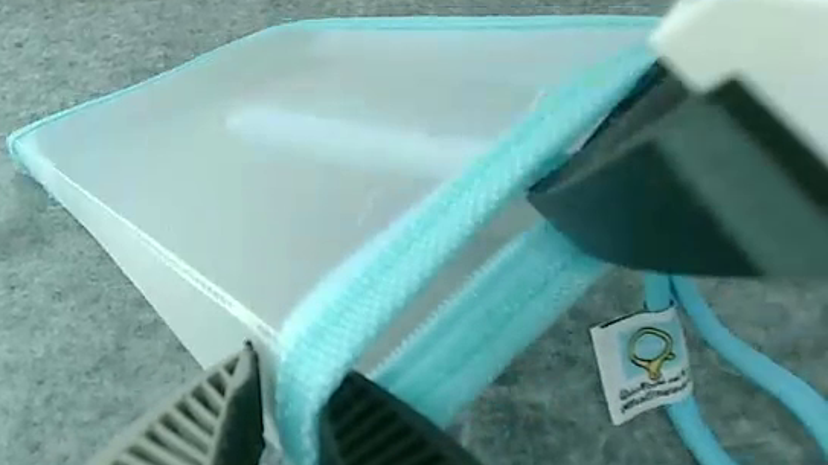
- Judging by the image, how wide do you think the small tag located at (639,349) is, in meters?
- 0.028 meters
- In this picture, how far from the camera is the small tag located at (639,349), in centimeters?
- 21.6 centimeters
